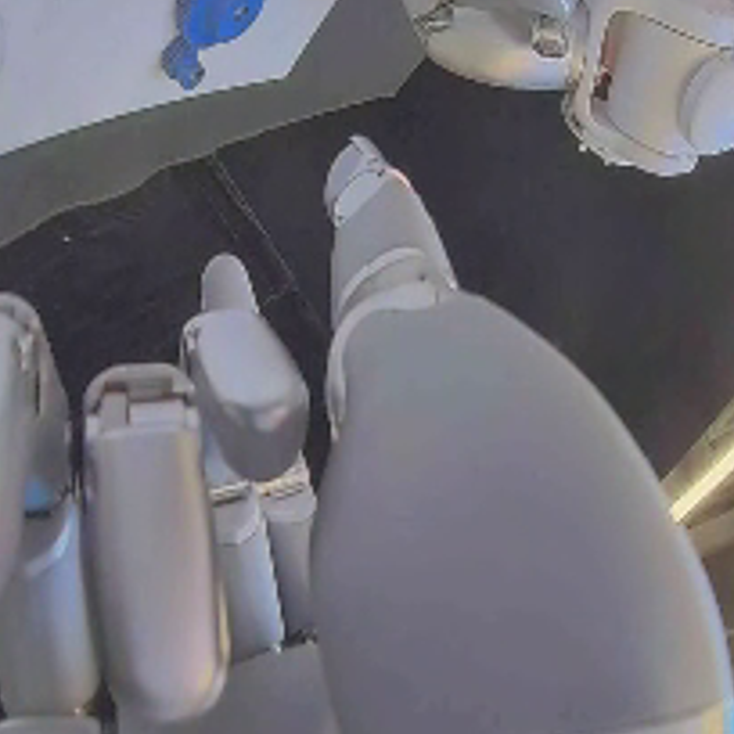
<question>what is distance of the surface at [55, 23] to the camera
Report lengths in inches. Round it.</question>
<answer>7</answer>
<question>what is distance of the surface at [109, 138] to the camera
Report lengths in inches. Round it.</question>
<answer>11</answer>
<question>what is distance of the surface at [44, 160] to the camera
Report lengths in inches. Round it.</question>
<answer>9</answer>
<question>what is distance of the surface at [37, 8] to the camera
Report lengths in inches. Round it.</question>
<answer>6</answer>
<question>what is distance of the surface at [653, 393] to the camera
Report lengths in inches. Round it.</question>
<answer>44</answer>
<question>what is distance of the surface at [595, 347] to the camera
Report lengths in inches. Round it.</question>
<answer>43</answer>
